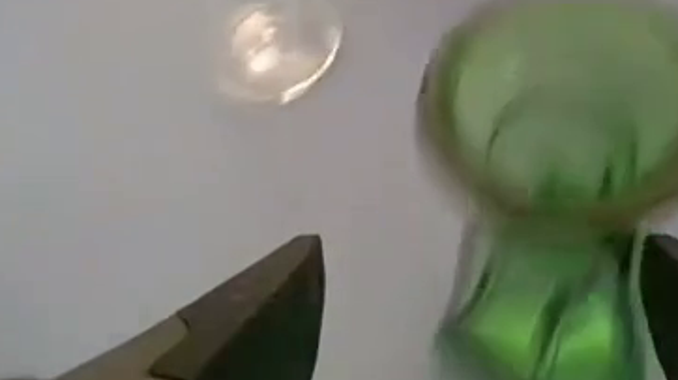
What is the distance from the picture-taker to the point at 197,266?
0.747 ft

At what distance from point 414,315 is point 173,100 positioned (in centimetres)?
14.0

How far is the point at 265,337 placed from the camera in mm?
75

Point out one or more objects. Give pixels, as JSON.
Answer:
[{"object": "clear vase", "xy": [261, 12]}]

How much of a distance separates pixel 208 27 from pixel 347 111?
8.5 centimetres

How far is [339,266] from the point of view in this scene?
21.1 centimetres

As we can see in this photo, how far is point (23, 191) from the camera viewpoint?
0.266m

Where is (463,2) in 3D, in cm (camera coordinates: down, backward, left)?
(-7.8, -24.7, -5.2)

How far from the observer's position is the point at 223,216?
0.234 m

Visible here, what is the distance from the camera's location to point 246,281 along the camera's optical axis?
0.286 feet

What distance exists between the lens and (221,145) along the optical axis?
24.9cm

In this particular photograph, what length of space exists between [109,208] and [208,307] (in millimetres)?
185

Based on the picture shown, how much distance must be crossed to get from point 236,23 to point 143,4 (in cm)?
5.2

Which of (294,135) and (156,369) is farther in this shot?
(294,135)

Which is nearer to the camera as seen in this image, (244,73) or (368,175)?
(368,175)

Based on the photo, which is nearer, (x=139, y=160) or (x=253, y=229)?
(x=253, y=229)

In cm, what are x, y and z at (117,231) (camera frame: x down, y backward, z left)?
(1.5, -24.5, 8.1)

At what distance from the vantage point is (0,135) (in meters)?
0.284
